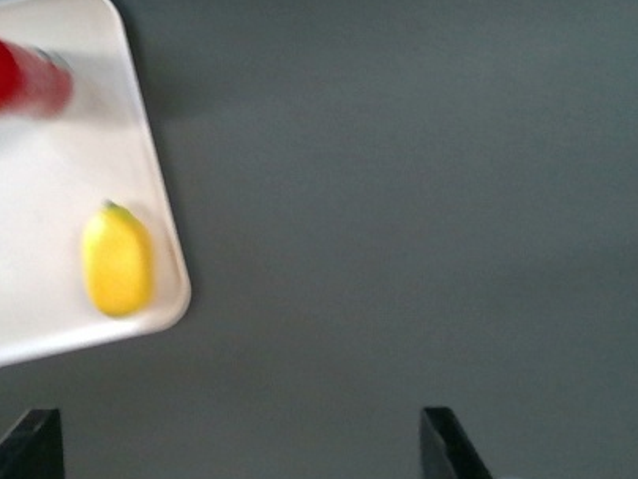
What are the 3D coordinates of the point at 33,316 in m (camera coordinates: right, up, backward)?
(-0.224, -0.061, -0.464)

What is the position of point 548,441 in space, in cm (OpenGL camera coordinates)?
(19.4, -17.1, -54.0)

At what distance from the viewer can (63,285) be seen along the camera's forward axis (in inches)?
18.18

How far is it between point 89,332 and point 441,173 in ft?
0.997

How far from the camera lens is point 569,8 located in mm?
469

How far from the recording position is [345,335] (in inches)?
19.64

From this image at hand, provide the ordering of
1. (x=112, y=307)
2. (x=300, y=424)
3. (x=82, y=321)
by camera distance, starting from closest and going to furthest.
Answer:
1. (x=112, y=307)
2. (x=82, y=321)
3. (x=300, y=424)

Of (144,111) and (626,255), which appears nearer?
(144,111)

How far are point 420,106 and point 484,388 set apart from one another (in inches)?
9.39

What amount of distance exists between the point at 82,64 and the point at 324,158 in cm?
19.4

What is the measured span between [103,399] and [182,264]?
13.0cm

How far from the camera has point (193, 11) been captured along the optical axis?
1.429 ft

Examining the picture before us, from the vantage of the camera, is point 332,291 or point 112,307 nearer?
point 112,307

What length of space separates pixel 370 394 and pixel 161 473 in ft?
0.605

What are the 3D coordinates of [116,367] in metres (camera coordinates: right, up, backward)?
(-0.163, -0.102, -0.481)

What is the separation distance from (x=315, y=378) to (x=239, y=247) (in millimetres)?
125

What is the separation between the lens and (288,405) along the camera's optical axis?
0.505 m

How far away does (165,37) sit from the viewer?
1.432 ft

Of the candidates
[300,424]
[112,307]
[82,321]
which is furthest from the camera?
[300,424]

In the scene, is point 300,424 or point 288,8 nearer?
point 288,8

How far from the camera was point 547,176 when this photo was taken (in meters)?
0.493

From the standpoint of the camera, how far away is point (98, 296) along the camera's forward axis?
17.01 inches

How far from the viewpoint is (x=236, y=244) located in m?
0.473
